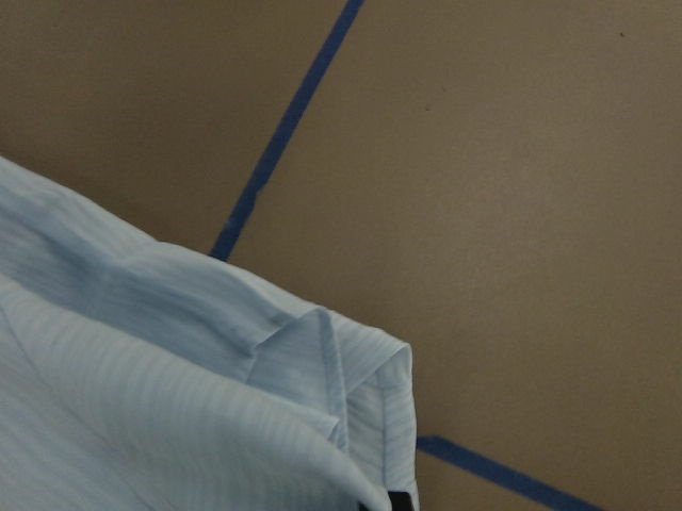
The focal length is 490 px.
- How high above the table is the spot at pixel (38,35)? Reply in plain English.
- It's 0 mm up.
